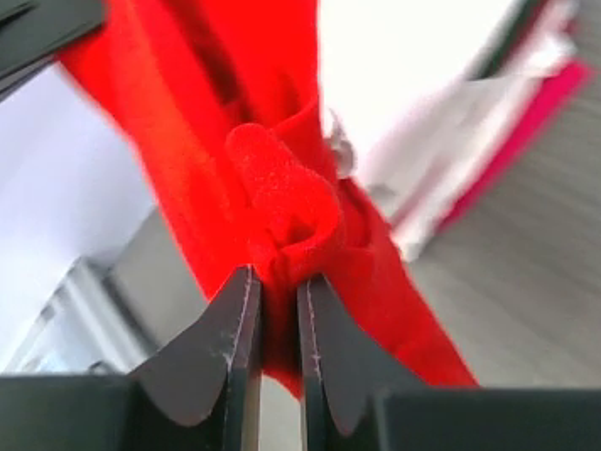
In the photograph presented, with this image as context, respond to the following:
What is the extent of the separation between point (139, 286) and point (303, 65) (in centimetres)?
52.7

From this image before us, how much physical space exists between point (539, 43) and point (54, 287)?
61.0cm

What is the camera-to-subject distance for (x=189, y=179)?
0.178 meters

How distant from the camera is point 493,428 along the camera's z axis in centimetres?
3.4

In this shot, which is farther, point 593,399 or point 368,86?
point 368,86

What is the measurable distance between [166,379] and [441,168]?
0.407 metres

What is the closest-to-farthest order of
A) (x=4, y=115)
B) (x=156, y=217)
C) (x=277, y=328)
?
(x=277, y=328) → (x=4, y=115) → (x=156, y=217)

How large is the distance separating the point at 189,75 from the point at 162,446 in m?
0.176

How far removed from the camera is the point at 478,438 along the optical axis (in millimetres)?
34

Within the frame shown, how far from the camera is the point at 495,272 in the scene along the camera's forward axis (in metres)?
0.457

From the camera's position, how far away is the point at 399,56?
460 mm

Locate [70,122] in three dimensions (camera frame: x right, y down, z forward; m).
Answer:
(-0.247, -0.111, 0.703)

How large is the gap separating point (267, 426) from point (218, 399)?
0.478 meters

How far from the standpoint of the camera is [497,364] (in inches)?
17.17

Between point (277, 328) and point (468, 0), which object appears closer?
point (277, 328)

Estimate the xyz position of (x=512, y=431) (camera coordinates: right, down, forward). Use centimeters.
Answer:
(1.1, 1.0, 3.4)

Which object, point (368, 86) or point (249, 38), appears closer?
point (249, 38)

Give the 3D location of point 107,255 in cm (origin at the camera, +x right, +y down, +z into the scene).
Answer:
(-24.0, 3.7, 81.9)

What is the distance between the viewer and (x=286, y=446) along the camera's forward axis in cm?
51.8

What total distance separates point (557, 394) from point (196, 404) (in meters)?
0.048

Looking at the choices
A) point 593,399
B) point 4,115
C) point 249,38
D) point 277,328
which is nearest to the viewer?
point 593,399

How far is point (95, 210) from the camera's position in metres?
0.777

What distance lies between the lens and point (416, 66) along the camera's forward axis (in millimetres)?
448
